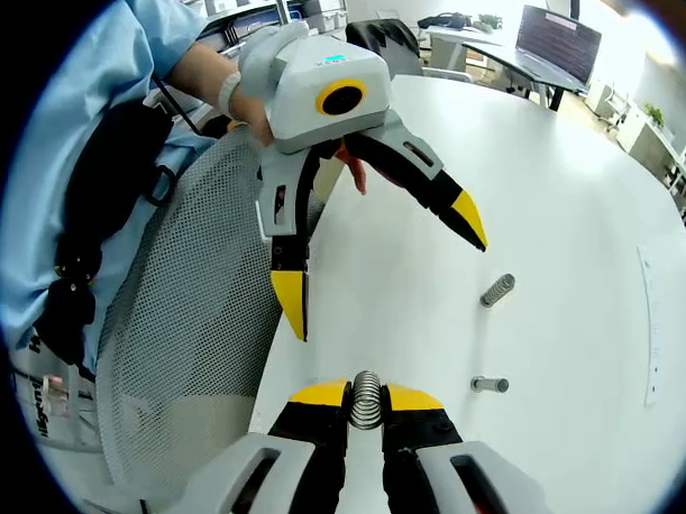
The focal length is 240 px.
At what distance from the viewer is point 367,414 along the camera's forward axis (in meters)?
0.08

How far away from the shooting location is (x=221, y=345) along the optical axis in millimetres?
242

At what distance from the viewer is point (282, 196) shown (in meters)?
0.15

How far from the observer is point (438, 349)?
0.20m

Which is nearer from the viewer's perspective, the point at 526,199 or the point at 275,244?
the point at 275,244

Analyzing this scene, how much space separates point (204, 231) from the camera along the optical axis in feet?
0.74

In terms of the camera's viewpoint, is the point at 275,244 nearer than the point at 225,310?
Yes

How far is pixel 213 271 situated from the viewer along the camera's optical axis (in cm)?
24.0

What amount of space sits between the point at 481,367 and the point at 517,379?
4.7 cm

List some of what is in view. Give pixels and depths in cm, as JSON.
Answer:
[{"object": "held spring", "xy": [367, 397], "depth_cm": 9.1}]

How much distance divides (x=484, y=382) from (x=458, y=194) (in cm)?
15.8

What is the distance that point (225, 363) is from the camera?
0.795ft

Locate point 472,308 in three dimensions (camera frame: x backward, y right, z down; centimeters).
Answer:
(-21.5, 13.2, 5.2)

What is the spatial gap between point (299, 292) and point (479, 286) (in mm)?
191

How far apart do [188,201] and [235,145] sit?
78mm

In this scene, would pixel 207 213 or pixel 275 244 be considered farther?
pixel 207 213

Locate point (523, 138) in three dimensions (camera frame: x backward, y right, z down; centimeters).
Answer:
(-32.4, 34.7, -24.2)

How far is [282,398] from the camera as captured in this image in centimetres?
20.8
